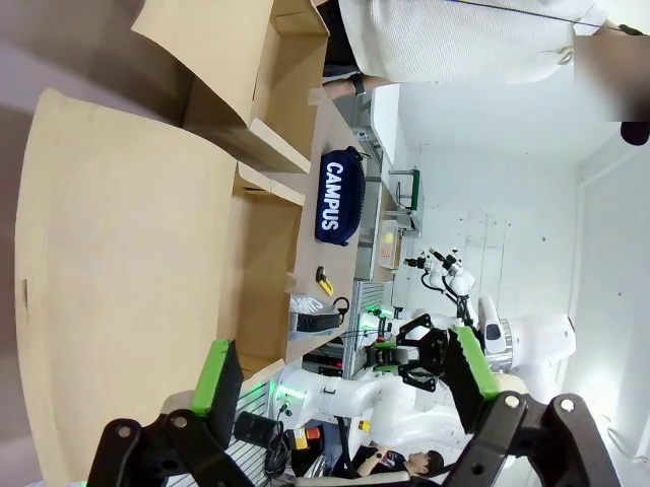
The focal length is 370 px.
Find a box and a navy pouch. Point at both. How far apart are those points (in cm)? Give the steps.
Box: at (254, 53), depth: about 32.4 cm
Navy pouch: at (341, 185), depth: about 81.4 cm
Offset across the image: about 11.8 cm
Depth offset = 81.4 - 32.4 = 49.0 cm
Straight-line distance = sqrt(offset across the image^2 + depth offset^2) = sqrt(11.8^2 + 49.0^2) = 50.4 cm
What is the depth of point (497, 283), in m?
3.147
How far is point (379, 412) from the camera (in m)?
0.929
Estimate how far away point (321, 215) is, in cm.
81.5
